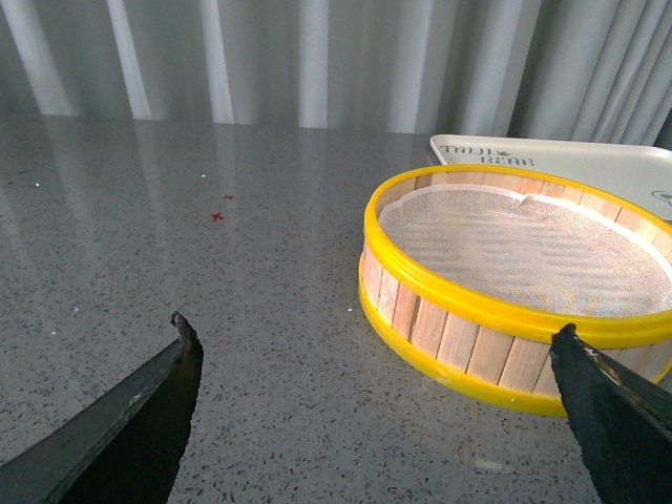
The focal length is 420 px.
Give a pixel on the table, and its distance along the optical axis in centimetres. (159, 189), 47.7 centimetres
